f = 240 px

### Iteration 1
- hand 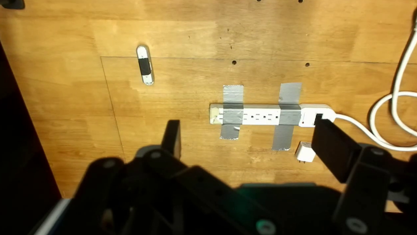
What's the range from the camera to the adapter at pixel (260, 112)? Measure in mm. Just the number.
568

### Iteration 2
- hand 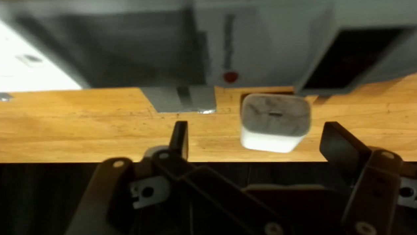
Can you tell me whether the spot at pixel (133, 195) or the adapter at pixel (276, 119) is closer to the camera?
spot at pixel (133, 195)
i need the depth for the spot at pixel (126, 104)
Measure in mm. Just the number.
184
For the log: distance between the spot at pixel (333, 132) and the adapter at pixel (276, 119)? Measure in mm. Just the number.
33
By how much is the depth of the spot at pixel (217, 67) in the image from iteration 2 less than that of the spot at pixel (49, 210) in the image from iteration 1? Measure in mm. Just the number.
650

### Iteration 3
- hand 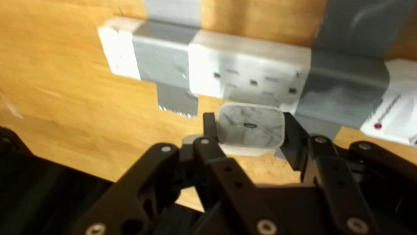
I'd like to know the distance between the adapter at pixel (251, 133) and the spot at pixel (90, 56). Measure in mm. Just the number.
210
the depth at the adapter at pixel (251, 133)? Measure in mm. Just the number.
153

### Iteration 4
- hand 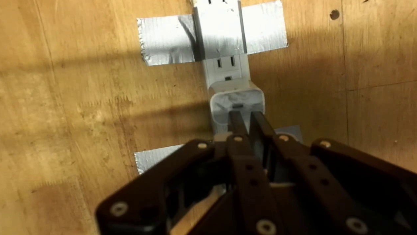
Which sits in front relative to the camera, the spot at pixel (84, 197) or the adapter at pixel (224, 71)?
adapter at pixel (224, 71)
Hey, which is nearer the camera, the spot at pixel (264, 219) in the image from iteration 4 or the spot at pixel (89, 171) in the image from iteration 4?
spot at pixel (264, 219) in the image from iteration 4
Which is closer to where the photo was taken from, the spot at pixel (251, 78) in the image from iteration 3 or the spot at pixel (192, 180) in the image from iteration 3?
spot at pixel (192, 180) in the image from iteration 3
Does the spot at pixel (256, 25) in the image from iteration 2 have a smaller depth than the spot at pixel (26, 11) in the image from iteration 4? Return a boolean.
true
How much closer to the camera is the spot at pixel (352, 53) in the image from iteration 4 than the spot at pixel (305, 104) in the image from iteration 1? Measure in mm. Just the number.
311
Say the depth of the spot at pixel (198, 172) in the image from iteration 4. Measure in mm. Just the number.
114
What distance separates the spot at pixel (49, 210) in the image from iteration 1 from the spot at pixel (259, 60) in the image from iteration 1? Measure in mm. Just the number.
744
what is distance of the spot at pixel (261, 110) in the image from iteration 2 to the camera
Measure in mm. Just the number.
153
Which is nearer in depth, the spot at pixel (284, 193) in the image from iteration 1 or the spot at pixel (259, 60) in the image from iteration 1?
spot at pixel (284, 193) in the image from iteration 1
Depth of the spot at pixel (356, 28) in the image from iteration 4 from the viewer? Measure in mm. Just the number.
263
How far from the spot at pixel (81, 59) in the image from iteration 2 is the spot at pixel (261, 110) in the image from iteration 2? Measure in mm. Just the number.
106
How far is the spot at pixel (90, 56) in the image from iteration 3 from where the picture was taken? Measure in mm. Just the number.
268
